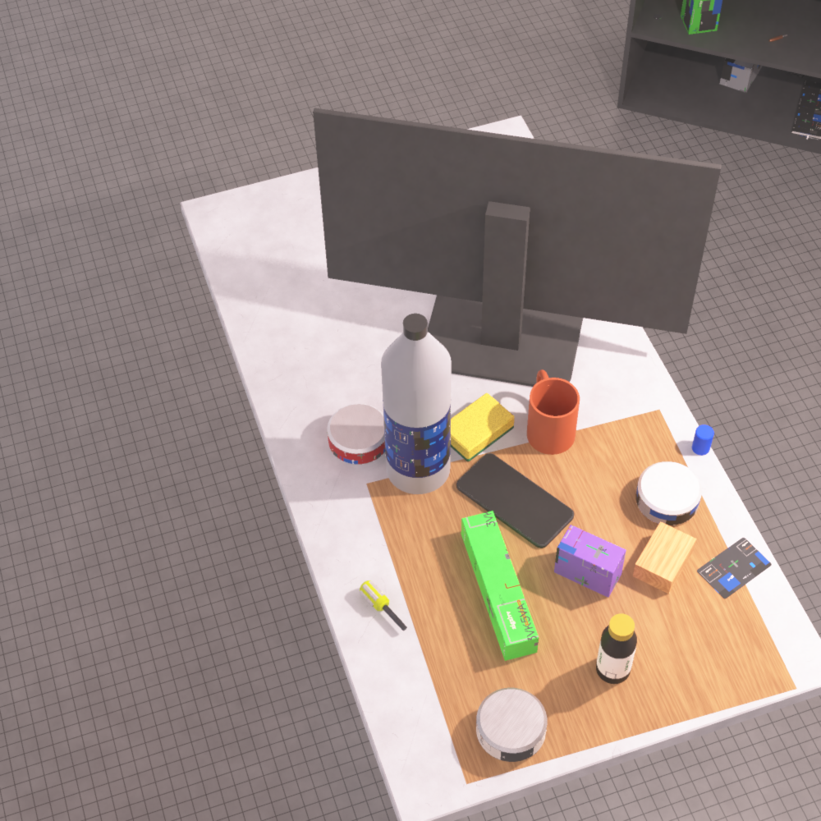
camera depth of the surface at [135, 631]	2.88 m
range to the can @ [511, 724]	1.81 m
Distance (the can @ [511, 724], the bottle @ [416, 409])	0.40 m
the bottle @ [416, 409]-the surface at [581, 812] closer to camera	The bottle @ [416, 409]
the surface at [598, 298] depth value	2.09 m
